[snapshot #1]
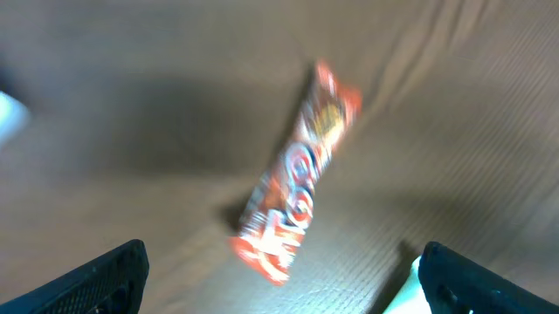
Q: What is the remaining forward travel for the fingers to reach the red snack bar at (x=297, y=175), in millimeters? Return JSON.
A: {"answer_mm": 133}
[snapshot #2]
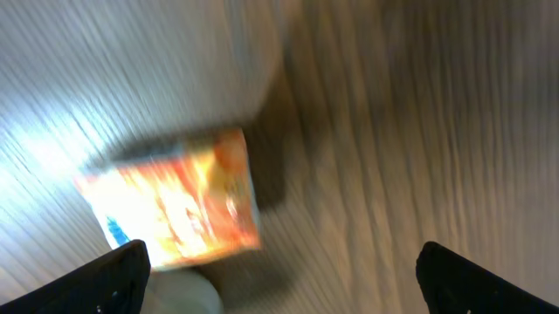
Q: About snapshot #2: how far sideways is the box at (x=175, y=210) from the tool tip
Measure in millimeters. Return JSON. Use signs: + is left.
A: {"left_mm": 47}
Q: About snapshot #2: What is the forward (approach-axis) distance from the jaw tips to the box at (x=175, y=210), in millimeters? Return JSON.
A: {"answer_mm": 32}
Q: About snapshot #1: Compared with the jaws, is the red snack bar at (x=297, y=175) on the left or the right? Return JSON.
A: {"answer": "right"}
